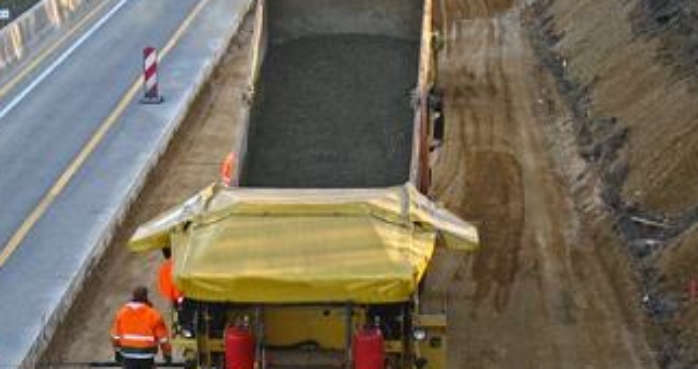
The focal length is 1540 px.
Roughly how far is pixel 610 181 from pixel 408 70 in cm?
414

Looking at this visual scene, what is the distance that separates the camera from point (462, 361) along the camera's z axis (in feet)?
52.5

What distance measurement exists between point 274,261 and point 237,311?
654mm

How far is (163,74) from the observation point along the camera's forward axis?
3013cm

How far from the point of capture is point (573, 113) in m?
25.5

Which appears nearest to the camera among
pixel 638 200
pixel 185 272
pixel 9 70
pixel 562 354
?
pixel 185 272

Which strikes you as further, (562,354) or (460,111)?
(460,111)

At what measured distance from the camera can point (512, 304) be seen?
17.6 metres

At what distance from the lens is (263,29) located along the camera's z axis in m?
19.0

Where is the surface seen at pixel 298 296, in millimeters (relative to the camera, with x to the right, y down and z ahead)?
(-397, 869, 12013)

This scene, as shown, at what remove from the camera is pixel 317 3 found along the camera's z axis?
19839 millimetres

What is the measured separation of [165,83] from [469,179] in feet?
28.3

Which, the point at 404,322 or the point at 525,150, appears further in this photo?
the point at 525,150

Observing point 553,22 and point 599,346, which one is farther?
point 553,22

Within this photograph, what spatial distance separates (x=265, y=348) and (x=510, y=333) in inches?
189

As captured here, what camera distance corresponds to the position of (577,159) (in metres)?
23.2

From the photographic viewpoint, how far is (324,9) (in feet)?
65.2

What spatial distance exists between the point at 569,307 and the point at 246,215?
5757 millimetres

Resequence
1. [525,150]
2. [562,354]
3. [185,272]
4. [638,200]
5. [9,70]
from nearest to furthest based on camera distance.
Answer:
[185,272] < [562,354] < [638,200] < [525,150] < [9,70]

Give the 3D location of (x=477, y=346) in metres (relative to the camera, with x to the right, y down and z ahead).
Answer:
(1.36, 1.71, 16.43)

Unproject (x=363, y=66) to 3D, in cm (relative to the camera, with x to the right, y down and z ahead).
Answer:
(17, -144, 1883)

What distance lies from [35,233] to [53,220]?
62cm

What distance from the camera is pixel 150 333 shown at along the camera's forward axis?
1358cm
